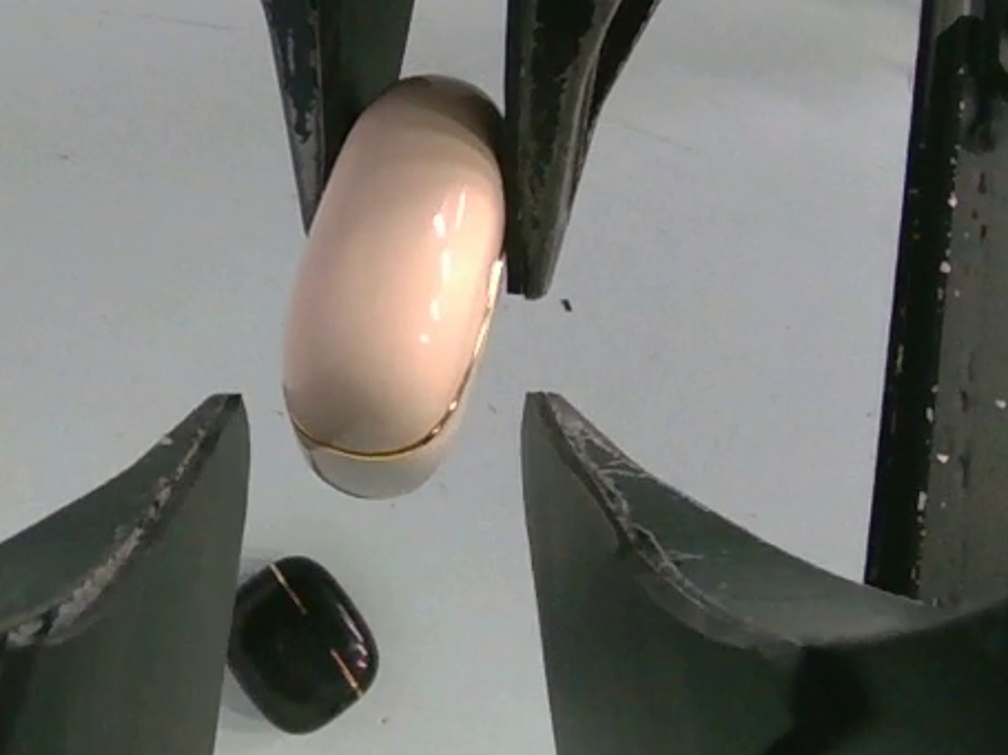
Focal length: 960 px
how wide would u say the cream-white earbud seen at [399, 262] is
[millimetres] 23 millimetres
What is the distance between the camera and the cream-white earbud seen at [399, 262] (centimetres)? 10.7 centimetres
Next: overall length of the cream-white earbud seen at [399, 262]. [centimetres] 5.3 centimetres
